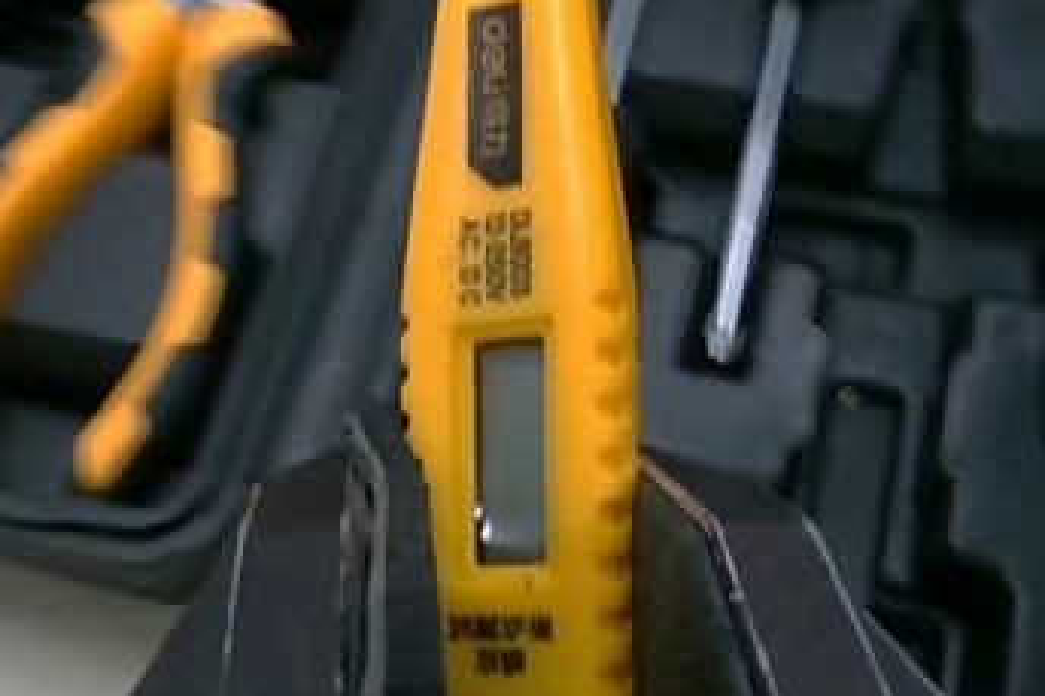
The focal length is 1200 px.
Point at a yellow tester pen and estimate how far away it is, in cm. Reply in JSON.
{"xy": [520, 387], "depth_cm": 8.9}
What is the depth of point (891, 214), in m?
0.201
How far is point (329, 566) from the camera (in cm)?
7.0
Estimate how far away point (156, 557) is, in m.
0.170
